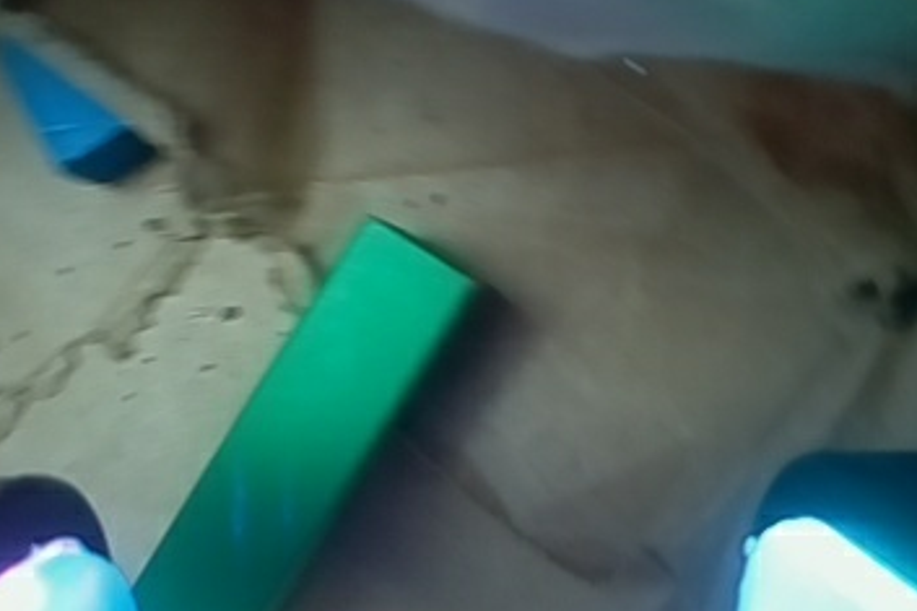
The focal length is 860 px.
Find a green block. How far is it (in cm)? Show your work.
Position in the image: (307, 464)
Endpoints: (226, 437), (338, 508)
Size in the image = sqrt((338 - 226)^2 + (508 - 437)^2) = 133 px
True size: about 1.5 cm
Distance from the camera = focal length * true size / size in the image = 860 * 1.5 / 133 = 9.7 cm
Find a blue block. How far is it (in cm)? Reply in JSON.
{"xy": [63, 113], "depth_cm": 12.5}
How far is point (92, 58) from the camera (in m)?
0.115
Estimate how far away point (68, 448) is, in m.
0.129
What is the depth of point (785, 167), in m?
0.122
